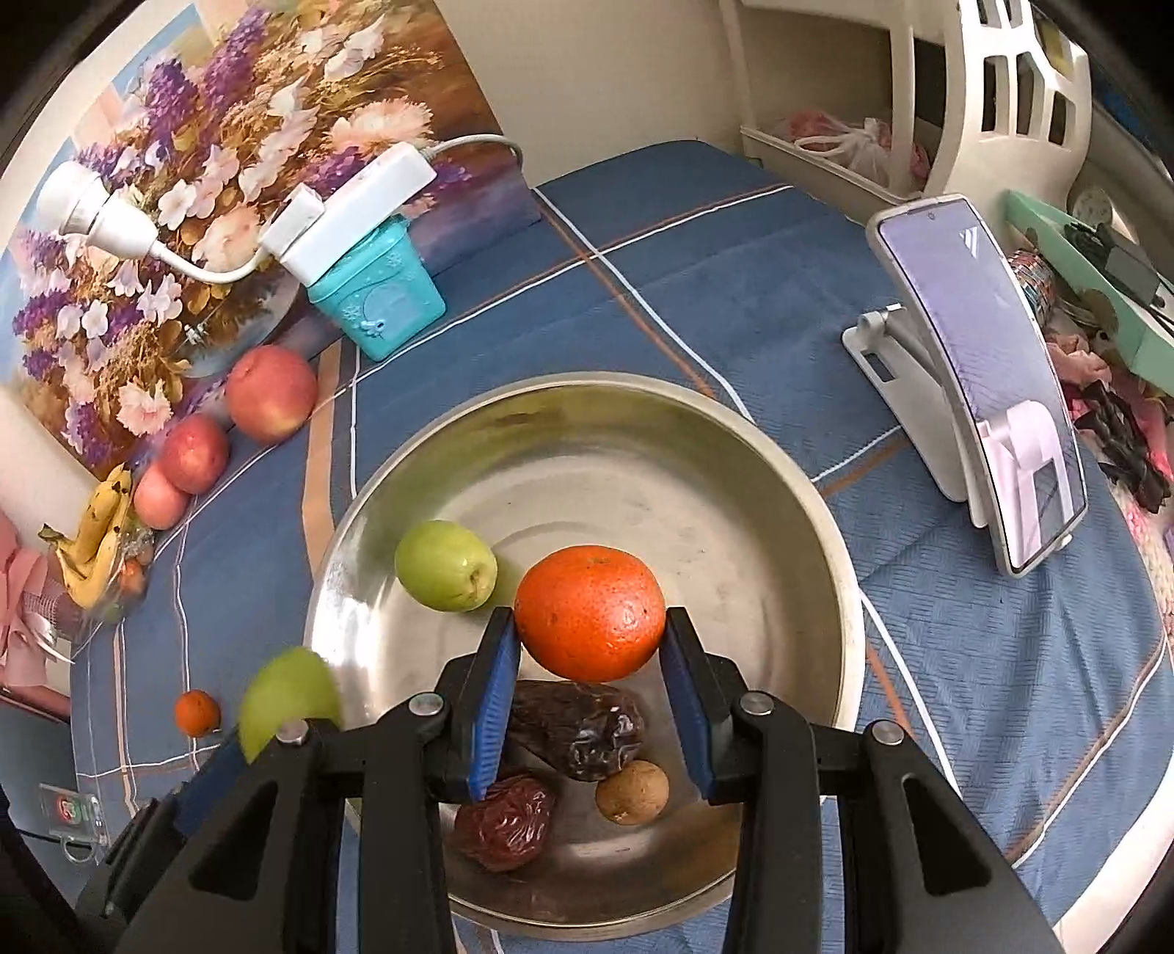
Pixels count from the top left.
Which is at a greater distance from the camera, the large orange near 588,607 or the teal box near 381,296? The teal box
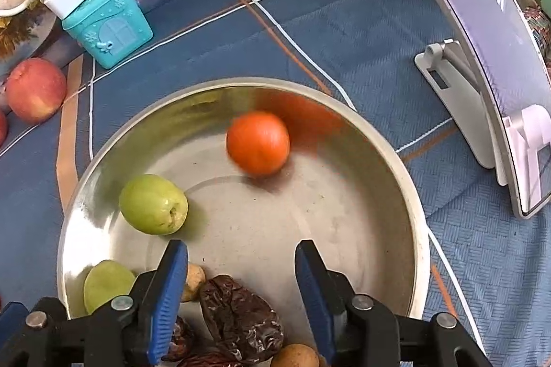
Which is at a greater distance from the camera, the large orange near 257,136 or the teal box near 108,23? The teal box
